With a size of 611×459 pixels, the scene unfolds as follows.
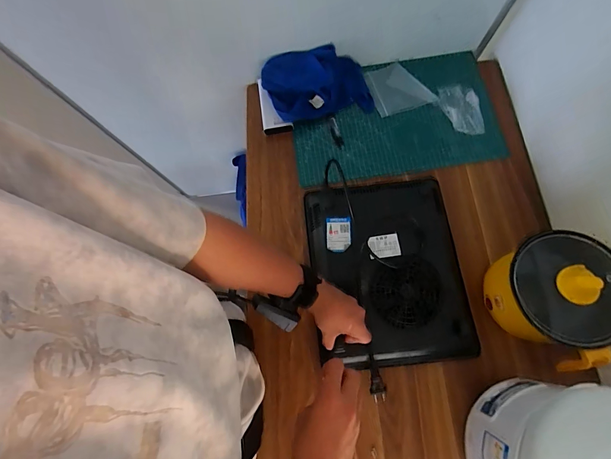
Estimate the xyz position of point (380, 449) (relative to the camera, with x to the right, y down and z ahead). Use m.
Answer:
(0.127, 0.371, 0.556)

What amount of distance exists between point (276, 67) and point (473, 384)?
766 millimetres

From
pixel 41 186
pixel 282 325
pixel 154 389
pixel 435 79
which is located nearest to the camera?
pixel 41 186

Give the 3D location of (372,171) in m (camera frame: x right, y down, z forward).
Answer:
(0.146, -0.126, 0.720)

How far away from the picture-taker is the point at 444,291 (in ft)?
1.879

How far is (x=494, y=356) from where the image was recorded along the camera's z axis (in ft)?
2.000

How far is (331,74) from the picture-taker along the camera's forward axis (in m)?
0.718

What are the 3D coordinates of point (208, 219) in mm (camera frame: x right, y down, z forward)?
(-104, -11, 356)

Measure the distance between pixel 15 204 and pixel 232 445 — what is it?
271mm

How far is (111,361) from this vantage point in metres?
0.221

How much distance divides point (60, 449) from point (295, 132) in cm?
67.0

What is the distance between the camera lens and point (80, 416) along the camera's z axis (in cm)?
19.9

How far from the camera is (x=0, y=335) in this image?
169mm

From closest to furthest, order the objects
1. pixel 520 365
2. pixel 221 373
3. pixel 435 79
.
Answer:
pixel 221 373, pixel 520 365, pixel 435 79

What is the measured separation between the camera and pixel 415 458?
0.545m

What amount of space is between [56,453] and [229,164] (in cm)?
124.1

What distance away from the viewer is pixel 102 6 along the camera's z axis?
2.299 feet

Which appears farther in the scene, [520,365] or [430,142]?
[430,142]

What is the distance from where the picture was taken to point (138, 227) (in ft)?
0.895

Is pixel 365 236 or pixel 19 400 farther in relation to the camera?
pixel 365 236

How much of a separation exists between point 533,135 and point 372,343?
0.606 metres

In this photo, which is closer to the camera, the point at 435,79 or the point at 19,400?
the point at 19,400

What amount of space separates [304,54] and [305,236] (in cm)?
40.6
